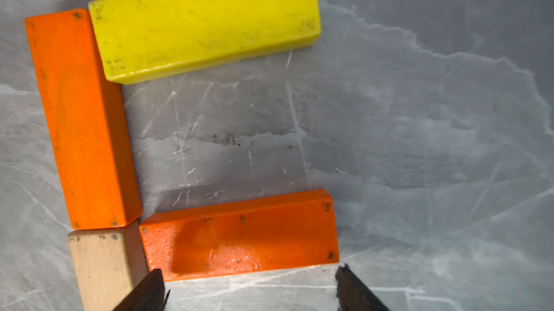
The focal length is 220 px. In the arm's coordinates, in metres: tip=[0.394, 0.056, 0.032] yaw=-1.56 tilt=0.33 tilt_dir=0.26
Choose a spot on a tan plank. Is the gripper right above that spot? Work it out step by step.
Tan plank: at (98, 262)
Where the gripper would land: (253, 271)
Offset right in the image ≈ -0.077 m
Offset up in the image ≈ 0.000 m
Image right, in the arm's axes = (cos(yaw), sin(yaw)) = (cos(-1.56), sin(-1.56)) = (0.011, -1.000)
Image up, in the arm's axes = (-sin(yaw), cos(yaw)) = (1.000, 0.011)
Move = offset right × image right + offset up × image up = -0.077 × (0.011, -1.000) + 0.000 × (1.000, 0.011) = (-0.001, 0.077) m
Goal = tip + move = (0.394, 0.056) + (-0.001, 0.077) = (0.393, 0.133) m
Length of the move = √((-0.001)² + 0.077²) = 0.077 m
Lined up (within 0.02 m)? 0.077 ≥ 0.02, so no
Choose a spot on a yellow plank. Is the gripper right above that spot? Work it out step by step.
Yellow plank: at (206, 23)
Where the gripper would land: (253, 271)
Offset right in the image ≈ -0.019 m
Offset up in the image ≈ 0.100 m
Image right, in the arm's axes = (cos(yaw), sin(yaw)) = (cos(-1.56), sin(-1.56)) = (0.011, -1.000)
Image up, in the arm's axes = (-sin(yaw), cos(yaw)) = (1.000, 0.011)
Move = offset right × image right + offset up × image up = -0.019 × (0.011, -1.000) + 0.100 × (1.000, 0.011) = (0.100, 0.020) m
Goal = tip + move = (0.394, 0.056) + (0.100, 0.020) = (0.494, 0.076) m
Length of the move = √(0.100² + 0.020²) = 0.102 m
Lined up (within 0.02 m)? 0.102 ≥ 0.02, so no
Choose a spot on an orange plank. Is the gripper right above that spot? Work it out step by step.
Orange plank: at (82, 118)
Where the gripper would land: (253, 271)
Offset right in the image ≈ -0.077 m
Offset up in the image ≈ 0.065 m
Image right, in the arm's axes = (cos(yaw), sin(yaw)) = (cos(-1.56), sin(-1.56)) = (0.011, -1.000)
Image up, in the arm's axes = (-sin(yaw), cos(yaw)) = (1.000, 0.011)
Move = offset right × image right + offset up × image up = -0.077 × (0.011, -1.000) + 0.065 × (1.000, 0.011) = (0.064, 0.078) m
Goal = tip + move = (0.394, 0.056) + (0.064, 0.078) = (0.458, 0.134) m
Length of the move = √(0.064² + 0.078²) = 0.101 m
Lined up (within 0.02 m)? 0.101 ≥ 0.02, so no
